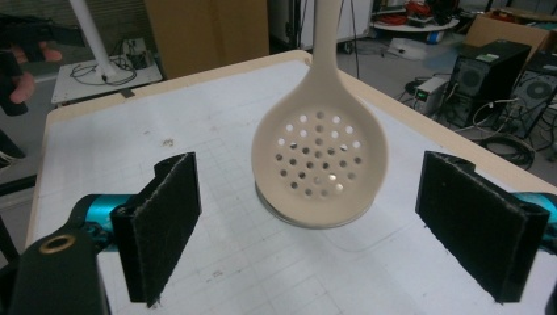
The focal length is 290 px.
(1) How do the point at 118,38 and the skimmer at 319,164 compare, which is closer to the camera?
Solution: The skimmer at 319,164.
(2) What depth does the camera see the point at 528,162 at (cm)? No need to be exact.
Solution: 129 centimeters.
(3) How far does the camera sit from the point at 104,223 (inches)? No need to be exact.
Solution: 3 inches.
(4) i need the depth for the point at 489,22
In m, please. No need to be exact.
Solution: 2.09 meters.
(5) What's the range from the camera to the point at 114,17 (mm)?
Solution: 2165 millimeters.
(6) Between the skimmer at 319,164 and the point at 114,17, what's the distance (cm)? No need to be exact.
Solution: 253 centimeters.
